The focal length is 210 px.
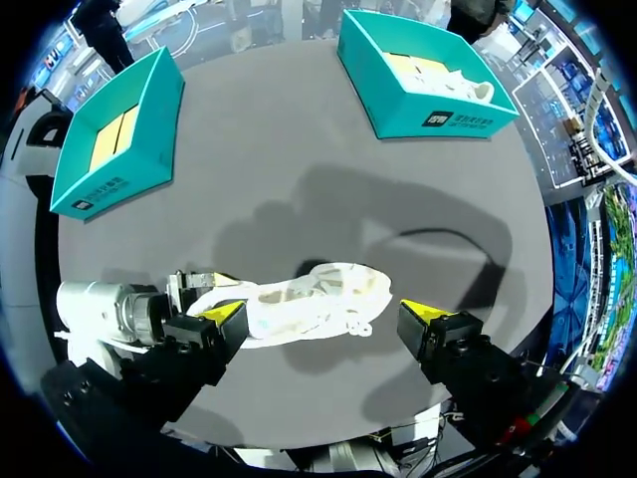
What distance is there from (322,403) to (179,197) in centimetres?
46.9

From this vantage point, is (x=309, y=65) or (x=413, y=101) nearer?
(x=413, y=101)

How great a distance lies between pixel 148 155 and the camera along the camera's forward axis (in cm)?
24.4

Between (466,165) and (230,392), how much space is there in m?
0.687

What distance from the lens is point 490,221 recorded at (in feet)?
1.234

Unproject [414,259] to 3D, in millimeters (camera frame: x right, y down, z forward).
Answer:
(162, 53, 347)

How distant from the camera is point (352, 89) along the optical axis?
1.266 ft

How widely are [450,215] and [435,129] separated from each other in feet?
0.586

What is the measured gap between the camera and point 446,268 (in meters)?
0.350

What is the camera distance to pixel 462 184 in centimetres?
37.9

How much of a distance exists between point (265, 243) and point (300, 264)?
0.065m

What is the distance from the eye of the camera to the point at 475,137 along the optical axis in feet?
1.323

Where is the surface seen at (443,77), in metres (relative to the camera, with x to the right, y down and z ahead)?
(0.251, -0.318, 0.301)

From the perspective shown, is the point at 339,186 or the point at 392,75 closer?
the point at 392,75

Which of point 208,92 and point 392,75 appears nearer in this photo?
point 392,75

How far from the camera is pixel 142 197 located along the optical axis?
1.037 feet

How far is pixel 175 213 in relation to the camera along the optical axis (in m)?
0.320
